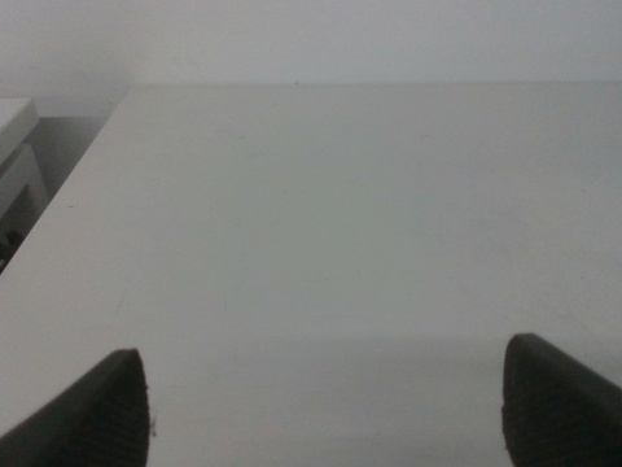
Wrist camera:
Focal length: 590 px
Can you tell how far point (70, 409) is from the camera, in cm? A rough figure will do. Close to 9cm.
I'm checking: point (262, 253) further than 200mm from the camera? yes
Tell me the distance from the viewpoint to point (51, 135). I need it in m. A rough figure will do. Close to 0.66m.
